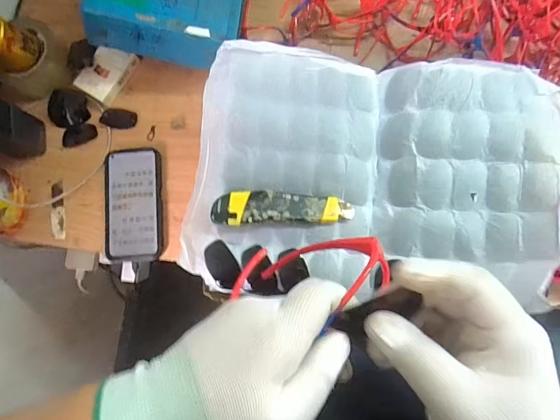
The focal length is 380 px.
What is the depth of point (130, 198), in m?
0.54
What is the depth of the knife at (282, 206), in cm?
42.6
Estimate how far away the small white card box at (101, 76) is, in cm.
57.6
